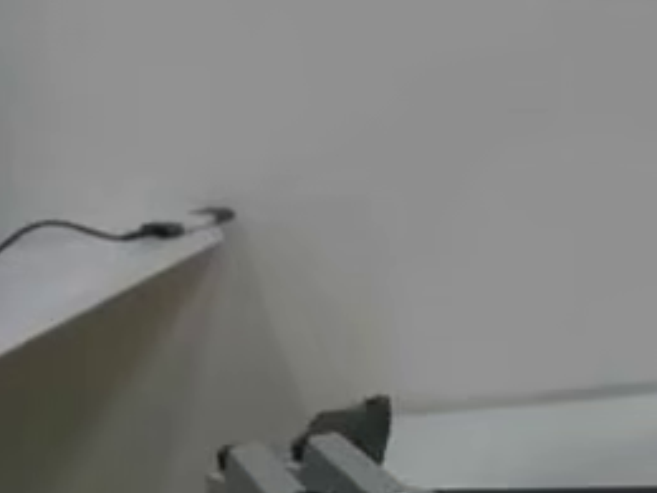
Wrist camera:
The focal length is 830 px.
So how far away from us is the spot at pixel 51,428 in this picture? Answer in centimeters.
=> 92.5 centimetres
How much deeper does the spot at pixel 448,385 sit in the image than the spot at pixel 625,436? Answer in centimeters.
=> 13.3 centimetres
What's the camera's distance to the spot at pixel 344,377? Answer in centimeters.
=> 80.9 centimetres
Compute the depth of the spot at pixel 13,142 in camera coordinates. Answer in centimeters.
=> 86.0 centimetres
